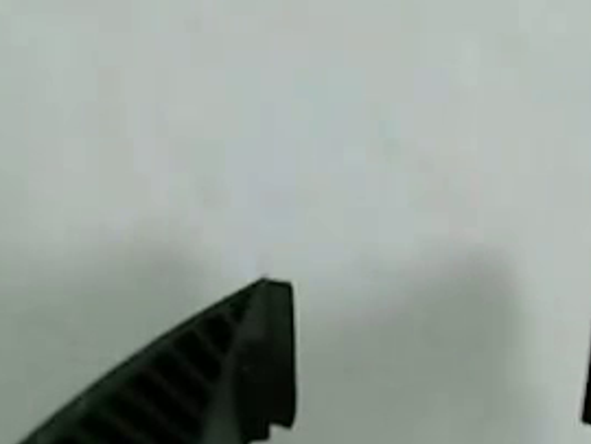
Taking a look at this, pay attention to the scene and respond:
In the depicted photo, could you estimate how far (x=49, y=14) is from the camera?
17.8 cm

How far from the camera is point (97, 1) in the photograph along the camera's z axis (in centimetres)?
17.8

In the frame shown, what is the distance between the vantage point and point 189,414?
0.355 ft

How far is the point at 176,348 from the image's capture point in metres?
0.117

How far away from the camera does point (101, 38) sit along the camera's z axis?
177 millimetres

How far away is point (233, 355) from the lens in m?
0.116

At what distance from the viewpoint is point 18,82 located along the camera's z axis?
0.177 meters

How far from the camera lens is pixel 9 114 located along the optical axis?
17.6 centimetres
